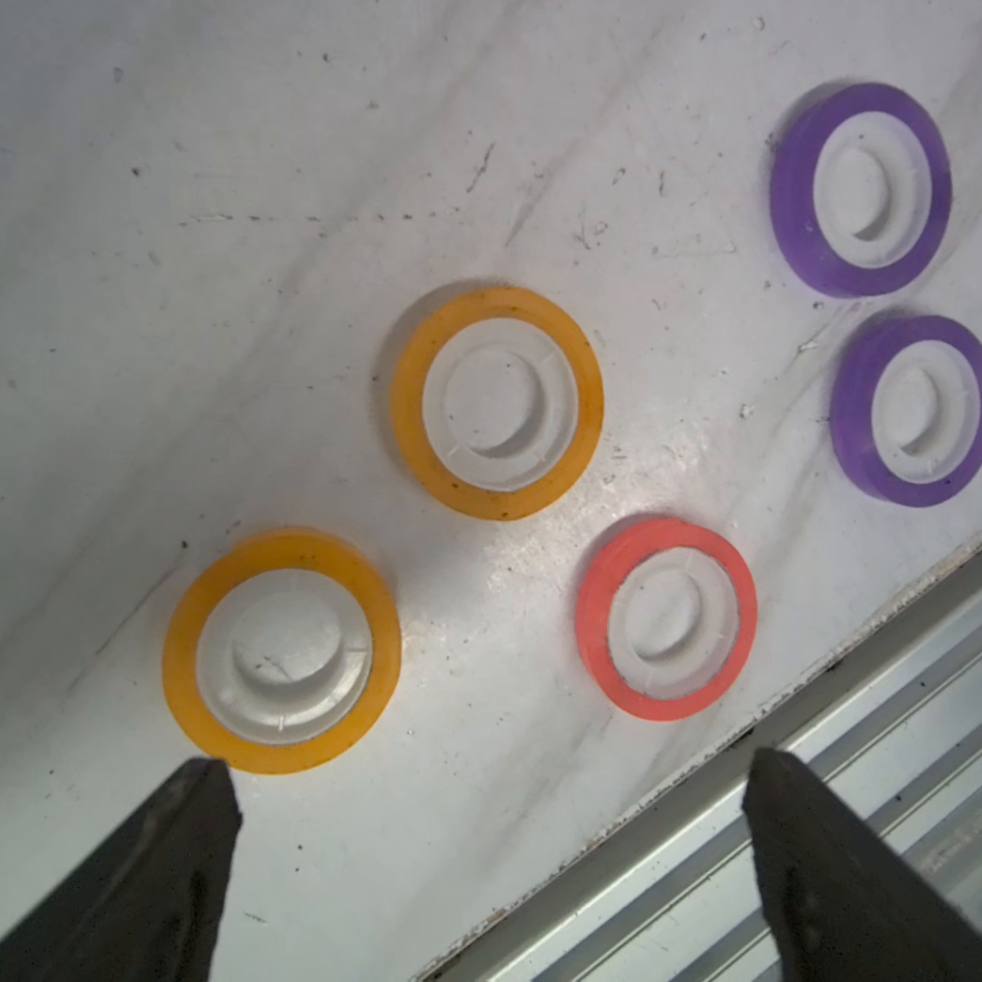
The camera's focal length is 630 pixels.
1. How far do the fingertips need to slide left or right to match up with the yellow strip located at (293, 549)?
41 mm to the left
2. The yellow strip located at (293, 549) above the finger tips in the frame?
yes
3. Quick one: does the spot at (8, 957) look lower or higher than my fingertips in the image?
lower
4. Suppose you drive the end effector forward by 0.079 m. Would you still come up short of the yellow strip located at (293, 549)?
no
